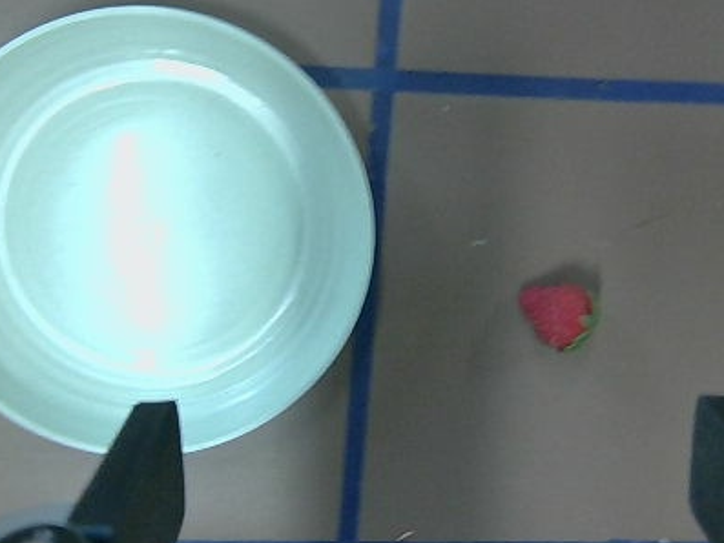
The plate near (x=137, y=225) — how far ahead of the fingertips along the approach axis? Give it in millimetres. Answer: In the pointing direction, the distance still to close between the jaws and the plate near (x=137, y=225) is 224 mm.
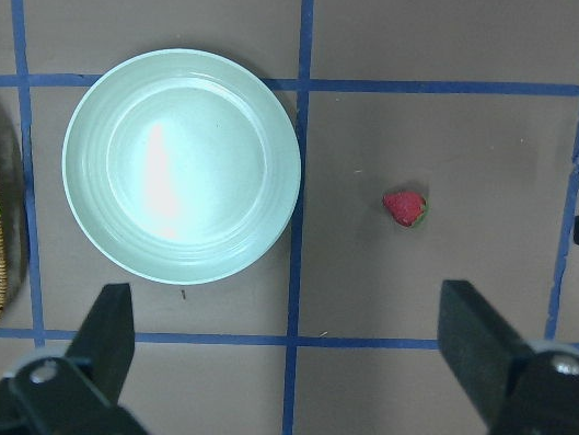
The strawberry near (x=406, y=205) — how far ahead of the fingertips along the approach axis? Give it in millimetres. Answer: In the pointing direction, the distance still to close between the jaws and the strawberry near (x=406, y=205) is 265 mm.
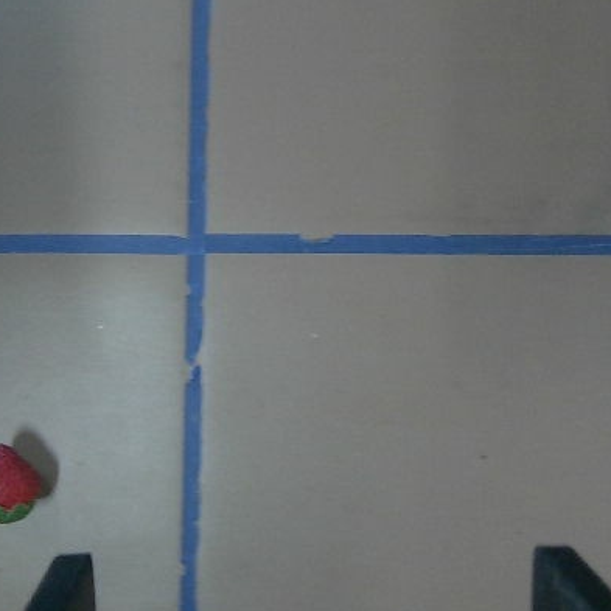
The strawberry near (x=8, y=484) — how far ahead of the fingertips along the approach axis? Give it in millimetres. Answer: In the pointing direction, the distance still to close between the jaws and the strawberry near (x=8, y=484) is 207 mm.
